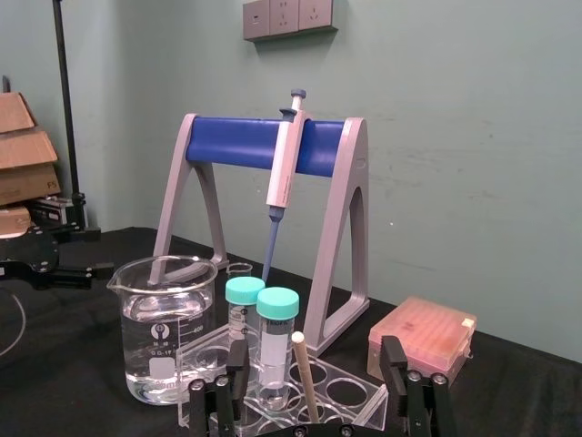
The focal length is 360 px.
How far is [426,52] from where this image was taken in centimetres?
71.6

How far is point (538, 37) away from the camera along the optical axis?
2.009 ft

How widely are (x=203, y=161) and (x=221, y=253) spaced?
0.651 feet

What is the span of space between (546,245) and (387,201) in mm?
314

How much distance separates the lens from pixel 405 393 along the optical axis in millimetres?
147

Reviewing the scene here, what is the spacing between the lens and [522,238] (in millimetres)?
679

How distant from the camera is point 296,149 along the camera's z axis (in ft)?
1.414

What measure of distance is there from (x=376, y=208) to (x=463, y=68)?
33.4cm

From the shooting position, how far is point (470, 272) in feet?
2.443

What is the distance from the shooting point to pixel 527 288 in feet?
2.258

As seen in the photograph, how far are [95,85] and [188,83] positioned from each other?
569 mm

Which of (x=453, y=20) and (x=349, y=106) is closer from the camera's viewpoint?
(x=453, y=20)

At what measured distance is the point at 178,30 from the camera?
1.102 m

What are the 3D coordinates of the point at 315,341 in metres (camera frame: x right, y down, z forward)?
(0.024, 0.135, 0.412)

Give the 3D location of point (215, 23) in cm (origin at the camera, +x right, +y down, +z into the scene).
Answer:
(-22.7, -57.3, 101.3)

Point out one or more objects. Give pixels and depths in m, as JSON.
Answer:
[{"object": "thermometer", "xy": [304, 379], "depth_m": 0.161}]

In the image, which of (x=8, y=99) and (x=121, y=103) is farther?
(x=8, y=99)

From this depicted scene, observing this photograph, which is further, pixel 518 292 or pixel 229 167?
pixel 229 167
